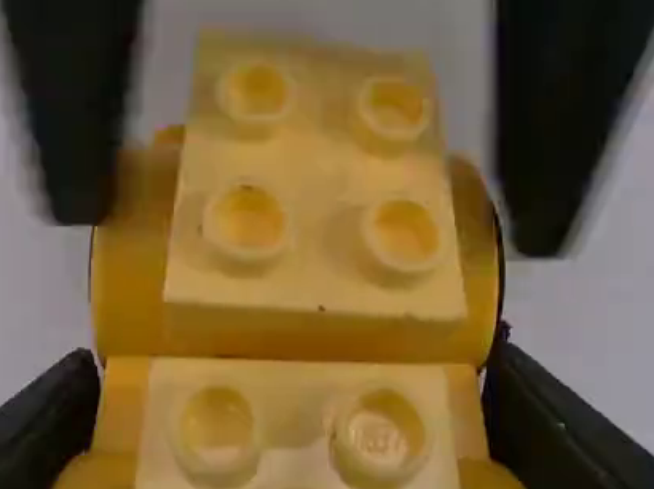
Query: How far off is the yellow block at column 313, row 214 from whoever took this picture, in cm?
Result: Roughly 6.9cm.
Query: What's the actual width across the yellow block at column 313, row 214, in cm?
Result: Somewhere near 3.1cm.
